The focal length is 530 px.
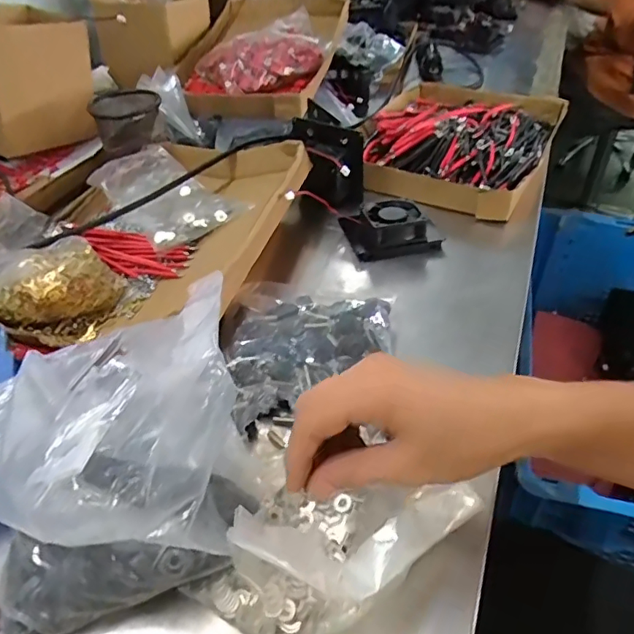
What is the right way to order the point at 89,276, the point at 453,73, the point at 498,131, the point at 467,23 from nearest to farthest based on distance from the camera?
the point at 89,276, the point at 498,131, the point at 453,73, the point at 467,23

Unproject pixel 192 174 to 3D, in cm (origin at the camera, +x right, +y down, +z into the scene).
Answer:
(-15.0, -17.3, 64.2)

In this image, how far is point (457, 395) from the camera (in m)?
0.265

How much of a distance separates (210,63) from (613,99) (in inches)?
50.26

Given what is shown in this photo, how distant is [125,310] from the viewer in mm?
491

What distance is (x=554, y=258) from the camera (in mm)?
987

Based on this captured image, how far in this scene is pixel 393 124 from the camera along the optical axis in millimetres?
715

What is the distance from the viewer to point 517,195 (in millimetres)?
580

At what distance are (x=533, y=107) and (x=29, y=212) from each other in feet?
2.220

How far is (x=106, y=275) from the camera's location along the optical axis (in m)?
0.495

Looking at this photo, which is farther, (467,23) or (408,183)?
(467,23)

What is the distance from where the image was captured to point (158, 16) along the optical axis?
2.645 feet

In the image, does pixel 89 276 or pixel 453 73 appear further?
pixel 453 73

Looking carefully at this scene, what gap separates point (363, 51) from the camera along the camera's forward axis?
3.279 feet

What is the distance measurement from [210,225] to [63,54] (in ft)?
1.173

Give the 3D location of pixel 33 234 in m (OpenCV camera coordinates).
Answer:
(-0.283, -0.083, 0.532)

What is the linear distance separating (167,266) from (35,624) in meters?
0.315

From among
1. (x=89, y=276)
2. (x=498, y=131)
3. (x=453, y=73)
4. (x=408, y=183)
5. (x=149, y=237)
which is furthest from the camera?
(x=453, y=73)

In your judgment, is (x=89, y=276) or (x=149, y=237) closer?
(x=89, y=276)

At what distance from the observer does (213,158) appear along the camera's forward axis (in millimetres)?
663

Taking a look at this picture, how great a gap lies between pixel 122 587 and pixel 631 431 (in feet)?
0.949

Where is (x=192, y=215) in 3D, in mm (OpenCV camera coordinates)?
(-137, -111, 586)

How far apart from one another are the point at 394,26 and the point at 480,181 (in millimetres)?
659
